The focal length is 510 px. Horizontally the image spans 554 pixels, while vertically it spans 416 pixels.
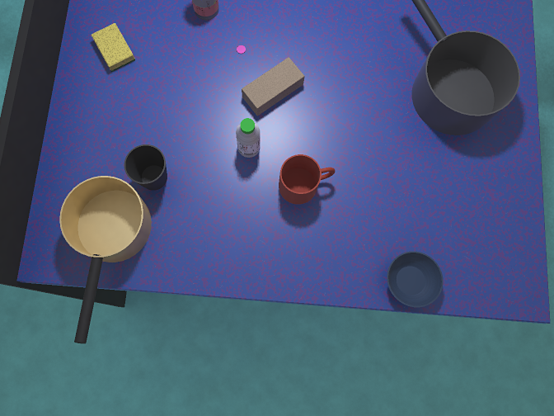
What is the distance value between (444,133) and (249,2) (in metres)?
0.568

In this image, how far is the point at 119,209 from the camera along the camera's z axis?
1132 millimetres

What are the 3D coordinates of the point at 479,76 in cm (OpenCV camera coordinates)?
(47.7, -31.0, 123.6)

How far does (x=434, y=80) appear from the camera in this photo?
1.230 m

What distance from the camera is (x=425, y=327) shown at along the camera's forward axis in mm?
1995

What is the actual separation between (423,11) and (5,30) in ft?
6.304

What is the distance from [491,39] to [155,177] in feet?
2.621

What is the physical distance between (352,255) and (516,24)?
2.318 ft

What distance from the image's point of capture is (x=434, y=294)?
108.8 cm

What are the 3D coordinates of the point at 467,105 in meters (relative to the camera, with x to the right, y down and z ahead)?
(0.443, -0.239, 1.217)

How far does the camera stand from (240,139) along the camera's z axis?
3.560 feet

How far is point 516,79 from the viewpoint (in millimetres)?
1123

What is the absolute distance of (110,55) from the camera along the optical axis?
1.195 metres

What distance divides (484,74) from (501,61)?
7.4 cm

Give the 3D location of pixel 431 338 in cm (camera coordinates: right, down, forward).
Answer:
(58.7, 49.8, 198.6)

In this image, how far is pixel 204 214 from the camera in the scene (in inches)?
44.86

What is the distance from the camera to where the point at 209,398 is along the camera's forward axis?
1907mm

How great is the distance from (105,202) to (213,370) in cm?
102.2
